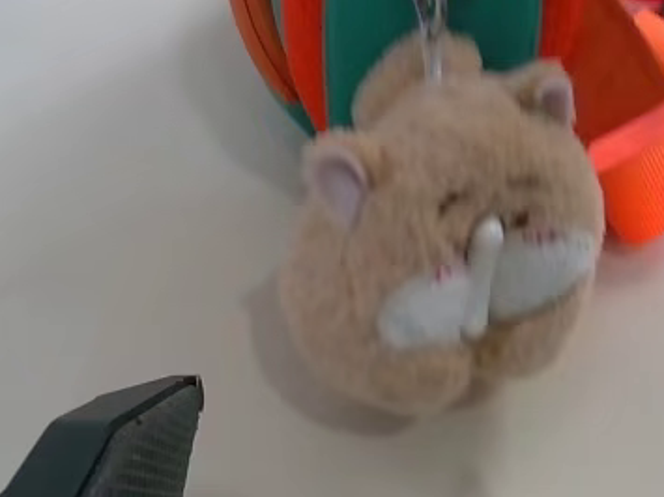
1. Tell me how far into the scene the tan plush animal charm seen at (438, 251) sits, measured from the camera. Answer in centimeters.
Roughly 13.7 cm.
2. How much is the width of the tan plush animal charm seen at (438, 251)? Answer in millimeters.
Probably around 59 mm.
